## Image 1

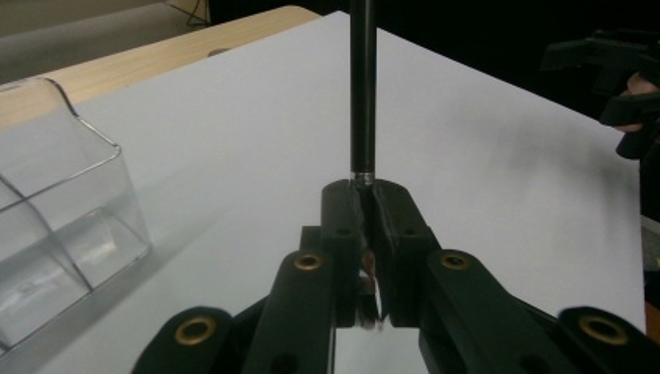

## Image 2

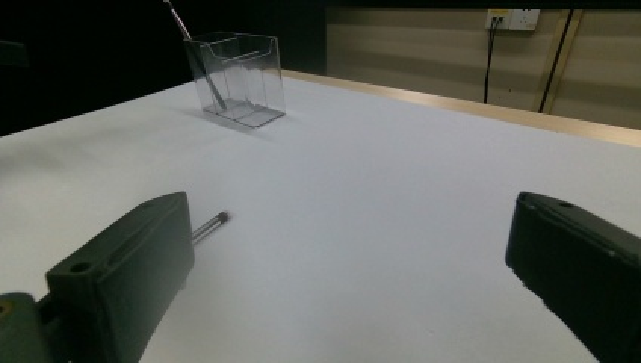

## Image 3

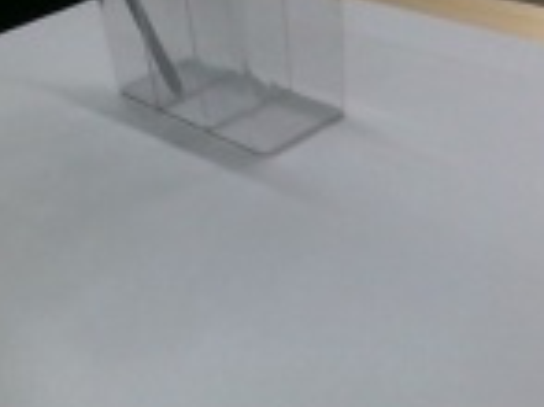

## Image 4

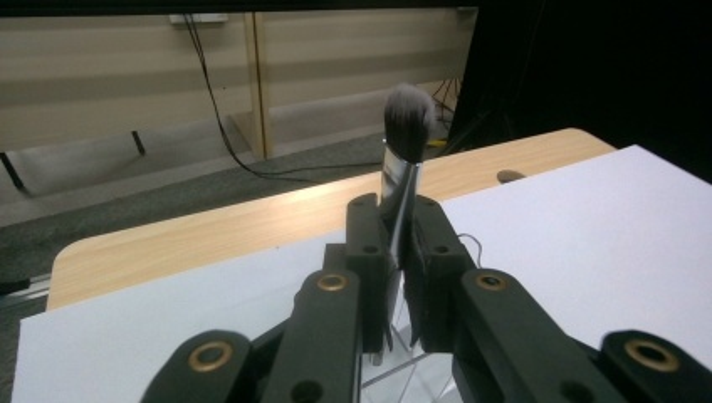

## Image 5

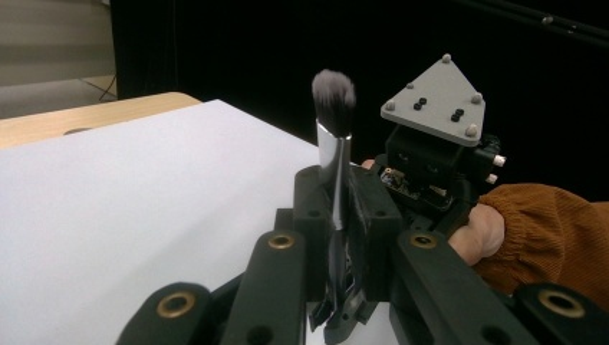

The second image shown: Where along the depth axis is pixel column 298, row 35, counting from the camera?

About 1.306 metres.

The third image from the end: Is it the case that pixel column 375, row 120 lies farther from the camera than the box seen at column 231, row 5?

Yes.

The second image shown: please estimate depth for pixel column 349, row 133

About 0.390 metres.

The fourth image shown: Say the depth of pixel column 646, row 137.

About 1.052 metres.

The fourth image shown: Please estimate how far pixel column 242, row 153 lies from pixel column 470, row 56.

About 1.060 metres.

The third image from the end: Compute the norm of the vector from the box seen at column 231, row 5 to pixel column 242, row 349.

About 0.153 metres.

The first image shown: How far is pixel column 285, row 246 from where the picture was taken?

About 0.248 metres.

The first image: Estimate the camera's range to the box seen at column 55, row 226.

About 0.157 metres.

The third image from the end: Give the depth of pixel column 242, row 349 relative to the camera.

About 0.272 metres.

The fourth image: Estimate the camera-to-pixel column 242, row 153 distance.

About 1.690 metres.

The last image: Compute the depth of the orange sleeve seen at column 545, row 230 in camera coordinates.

About 0.262 metres.

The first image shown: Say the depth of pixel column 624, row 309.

About 0.263 metres.

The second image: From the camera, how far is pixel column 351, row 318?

About 0.188 metres.

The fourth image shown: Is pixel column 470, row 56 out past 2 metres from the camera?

No.

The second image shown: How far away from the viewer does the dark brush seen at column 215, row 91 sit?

About 0.438 metres.

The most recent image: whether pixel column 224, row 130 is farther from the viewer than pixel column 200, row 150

Yes.

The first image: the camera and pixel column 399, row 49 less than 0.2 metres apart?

No.

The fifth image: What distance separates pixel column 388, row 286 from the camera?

About 0.079 metres.

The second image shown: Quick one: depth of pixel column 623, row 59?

About 1.118 metres.

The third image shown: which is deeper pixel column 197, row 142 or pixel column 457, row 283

Pixel column 197, row 142.

